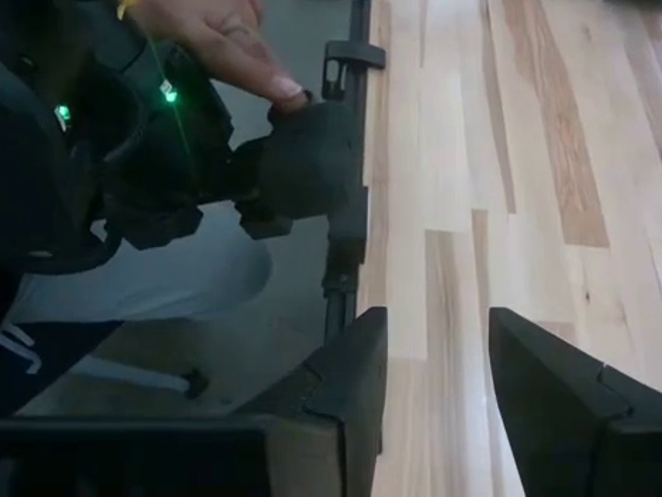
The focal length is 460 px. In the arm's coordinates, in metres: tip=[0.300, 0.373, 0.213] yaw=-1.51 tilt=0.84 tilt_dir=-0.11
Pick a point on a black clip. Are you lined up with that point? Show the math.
Black clip: pixel (354, 54)
Spot straight below the gripper: (346, 418)
Error right in the picture ≈ -0.009 m
Error up in the picture ≈ 0.343 m
Picture right, in the arm's axes = (cos(yaw), sin(yaw)) = (cos(-1.51), sin(-1.51)) = (0.061, -0.998)
Picture up, in the arm's axes = (-sin(yaw), cos(yaw)) = (0.998, 0.061)
Move = error right · picture right + error up · picture up = -0.009 · (0.061, -0.998) + 0.343 · (0.998, 0.061) = (0.342, 0.030) m
Target = tip + move = (0.300, 0.373) + (0.342, 0.030) = (0.642, 0.403) m
Length of the move = √(0.342² + 0.030²) = 0.343 m
Lined up (within 0.02 m)? 0.343 ≥ 0.02, so no
